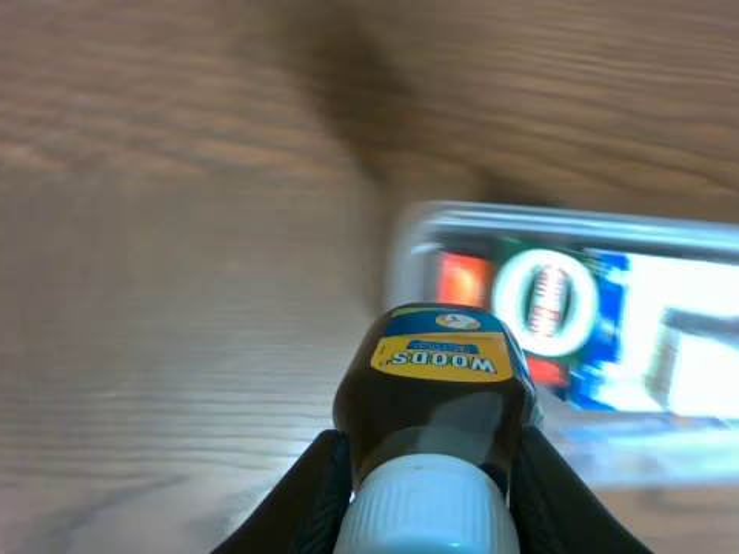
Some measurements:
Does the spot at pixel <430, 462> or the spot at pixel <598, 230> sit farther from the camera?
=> the spot at pixel <598, 230>
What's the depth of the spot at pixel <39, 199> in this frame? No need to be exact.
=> 0.29 m
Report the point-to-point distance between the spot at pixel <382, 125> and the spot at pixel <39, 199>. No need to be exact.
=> 0.20 m
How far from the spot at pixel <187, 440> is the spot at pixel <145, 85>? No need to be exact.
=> 0.21 m
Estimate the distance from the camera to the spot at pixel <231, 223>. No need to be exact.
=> 0.31 m
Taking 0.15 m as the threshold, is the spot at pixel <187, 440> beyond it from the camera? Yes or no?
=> yes
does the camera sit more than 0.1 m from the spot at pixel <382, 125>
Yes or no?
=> yes
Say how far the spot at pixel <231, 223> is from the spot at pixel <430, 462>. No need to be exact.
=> 0.25 m
